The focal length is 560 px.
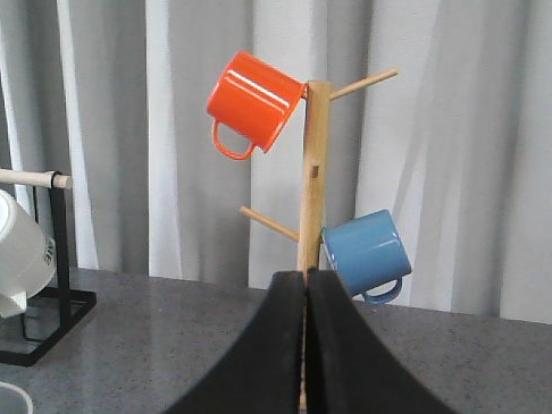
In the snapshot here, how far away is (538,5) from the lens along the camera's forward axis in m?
0.563

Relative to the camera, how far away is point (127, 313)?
0.680 metres

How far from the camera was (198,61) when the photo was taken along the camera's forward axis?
678 mm

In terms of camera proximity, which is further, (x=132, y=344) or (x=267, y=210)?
(x=267, y=210)

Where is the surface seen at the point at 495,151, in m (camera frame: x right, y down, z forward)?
(0.254, -0.064, 0.636)

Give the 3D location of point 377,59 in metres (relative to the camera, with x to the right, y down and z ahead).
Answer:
(0.114, -0.166, 0.617)

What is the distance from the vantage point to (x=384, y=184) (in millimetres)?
657

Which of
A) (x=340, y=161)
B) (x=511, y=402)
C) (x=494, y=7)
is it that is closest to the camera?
(x=511, y=402)

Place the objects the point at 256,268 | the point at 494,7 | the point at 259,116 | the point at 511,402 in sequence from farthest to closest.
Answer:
the point at 256,268 > the point at 494,7 > the point at 511,402 > the point at 259,116

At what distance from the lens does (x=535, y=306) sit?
671 mm

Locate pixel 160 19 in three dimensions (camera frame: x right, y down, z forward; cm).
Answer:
(-13.3, -21.6, 64.4)

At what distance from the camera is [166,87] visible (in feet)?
2.211

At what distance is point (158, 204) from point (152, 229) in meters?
0.038

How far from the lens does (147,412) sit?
1.711 ft

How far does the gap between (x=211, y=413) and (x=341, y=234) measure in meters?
0.468

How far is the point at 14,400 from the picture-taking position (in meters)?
0.396

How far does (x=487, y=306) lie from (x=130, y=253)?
48.3 cm

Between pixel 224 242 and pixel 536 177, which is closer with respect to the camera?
pixel 536 177

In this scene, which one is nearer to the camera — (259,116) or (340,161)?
(259,116)

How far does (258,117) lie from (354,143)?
0.222 meters

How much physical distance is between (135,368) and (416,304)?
1.123ft

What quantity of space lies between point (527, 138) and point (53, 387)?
21.57 inches

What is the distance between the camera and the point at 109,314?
26.63 inches
